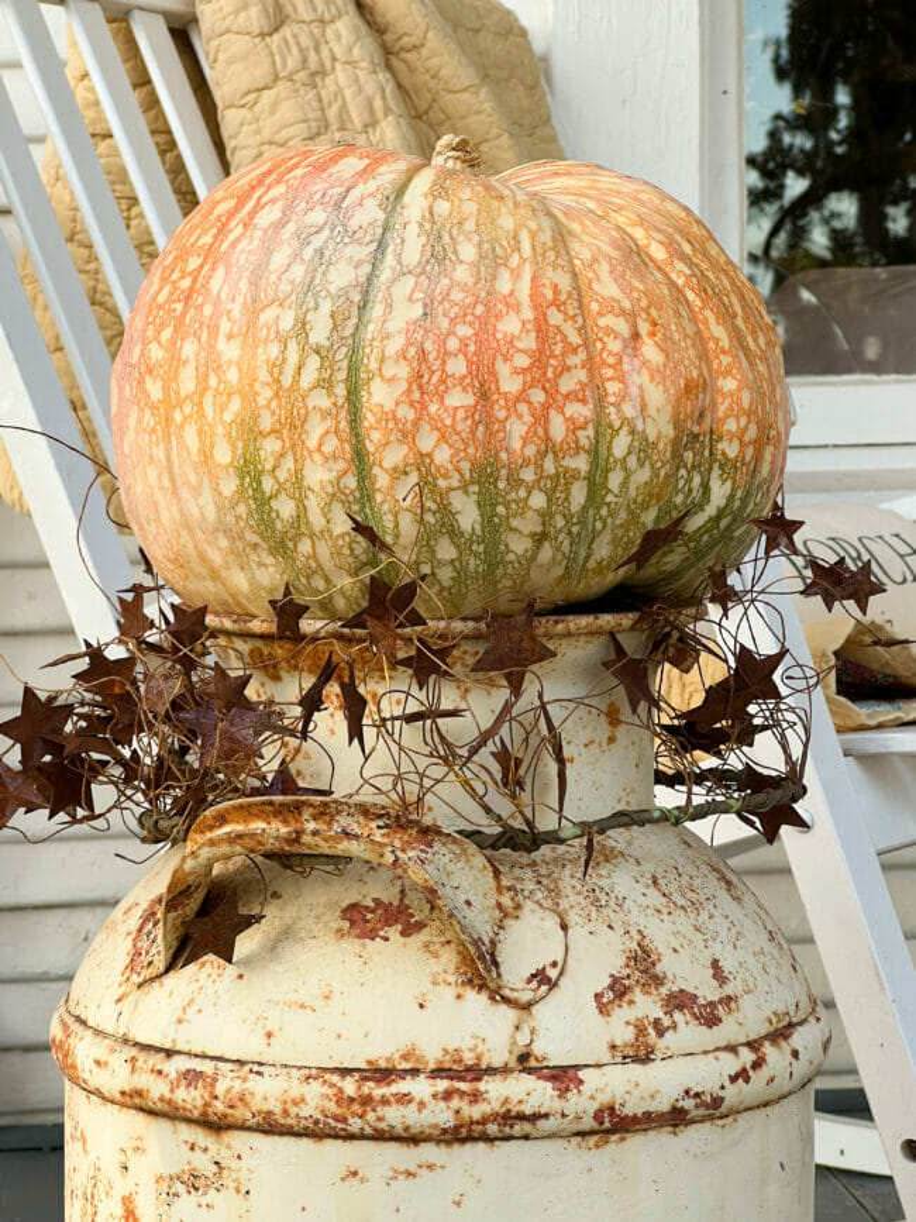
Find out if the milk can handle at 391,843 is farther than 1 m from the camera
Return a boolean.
false
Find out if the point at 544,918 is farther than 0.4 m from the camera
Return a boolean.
true
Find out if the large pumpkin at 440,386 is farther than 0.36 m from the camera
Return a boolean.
true
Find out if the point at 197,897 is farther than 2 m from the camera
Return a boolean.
false
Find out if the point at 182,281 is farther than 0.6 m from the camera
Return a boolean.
true
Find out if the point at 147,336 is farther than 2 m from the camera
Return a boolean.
false
